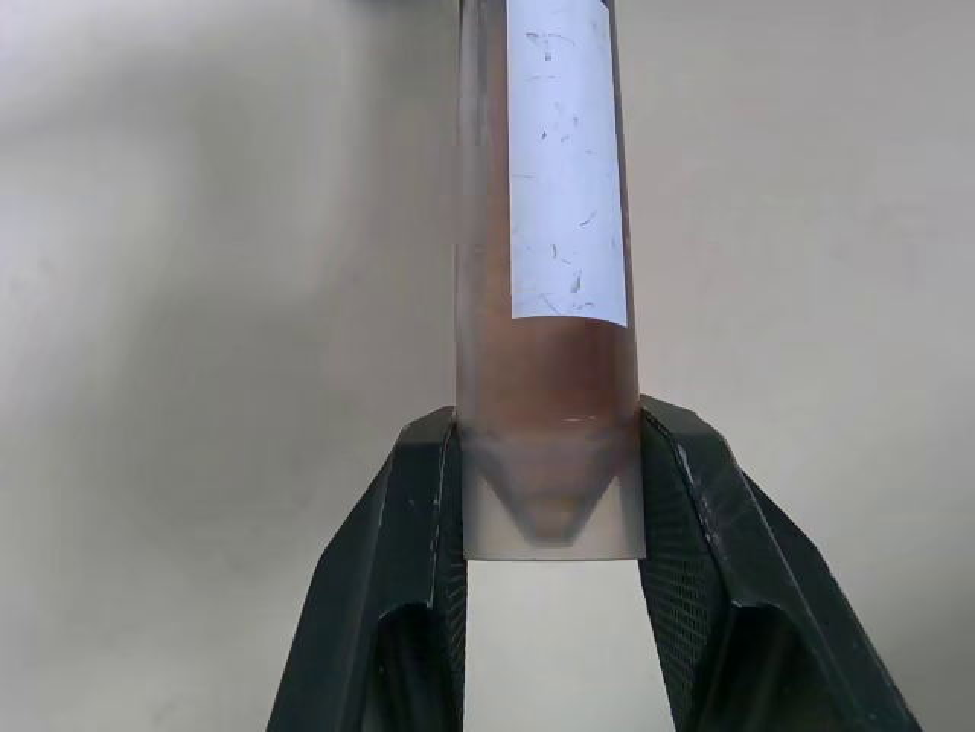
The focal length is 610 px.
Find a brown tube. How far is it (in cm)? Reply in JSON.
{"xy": [546, 336], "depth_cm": 7.9}
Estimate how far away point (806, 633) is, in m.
0.06
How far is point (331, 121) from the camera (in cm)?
15.7
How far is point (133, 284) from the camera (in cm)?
15.3
